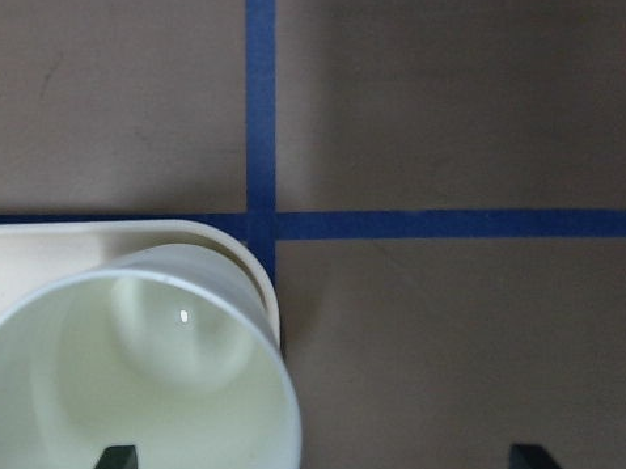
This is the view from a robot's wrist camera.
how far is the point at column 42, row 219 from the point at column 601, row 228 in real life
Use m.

Around 0.189 meters, point to point.

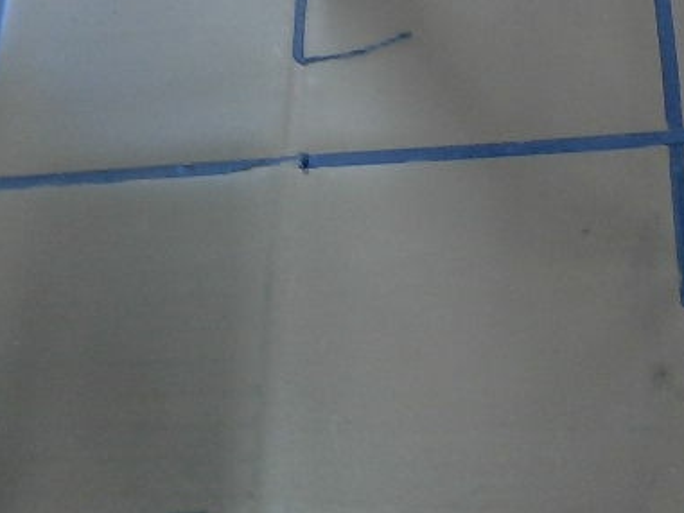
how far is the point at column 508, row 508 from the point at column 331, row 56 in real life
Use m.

Around 0.311 meters, point to point.

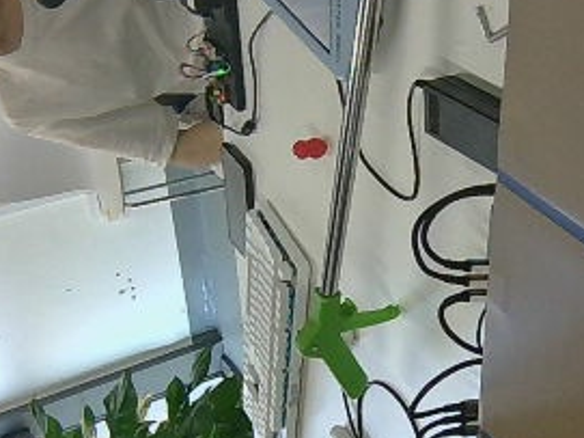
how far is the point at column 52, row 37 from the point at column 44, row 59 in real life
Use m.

Around 0.037 meters, point to point.

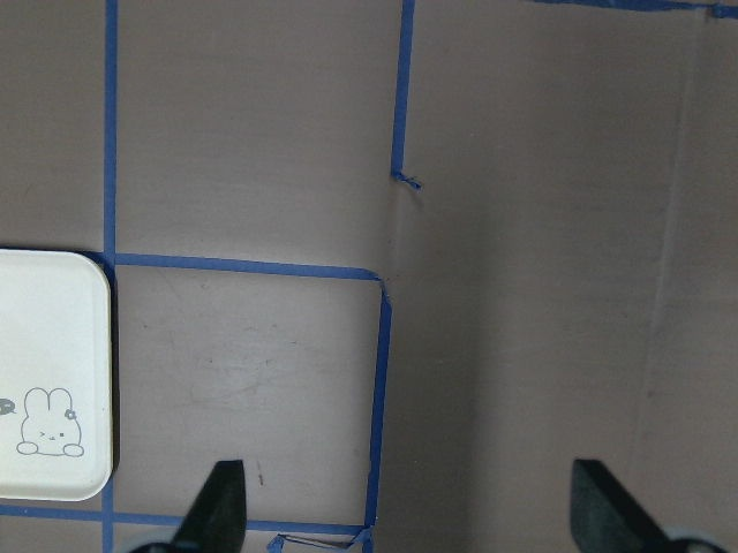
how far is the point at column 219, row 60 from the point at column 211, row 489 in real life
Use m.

Around 0.397 meters, point to point.

